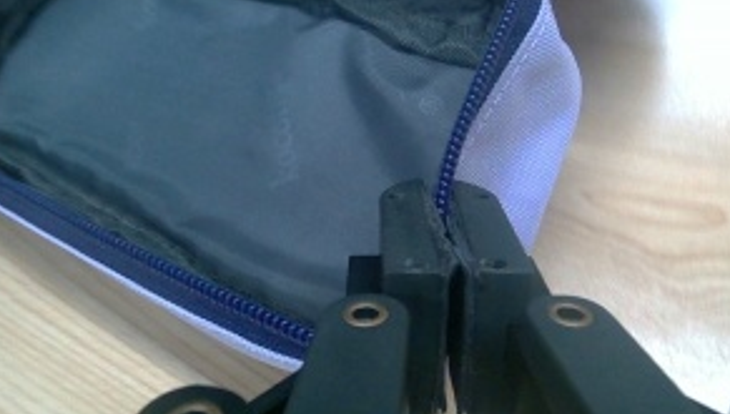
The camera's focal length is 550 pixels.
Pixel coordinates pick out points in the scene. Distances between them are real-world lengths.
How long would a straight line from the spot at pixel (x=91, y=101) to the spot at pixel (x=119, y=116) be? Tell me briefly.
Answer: They're about 0.014 m apart.
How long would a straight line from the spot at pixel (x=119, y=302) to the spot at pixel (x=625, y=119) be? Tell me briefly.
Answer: They're about 0.159 m apart.
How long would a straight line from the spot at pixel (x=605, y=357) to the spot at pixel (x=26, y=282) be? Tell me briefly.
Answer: They're about 0.166 m apart.
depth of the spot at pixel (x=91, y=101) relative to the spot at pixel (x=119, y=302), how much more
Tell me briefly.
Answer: 0.037 m more distance.
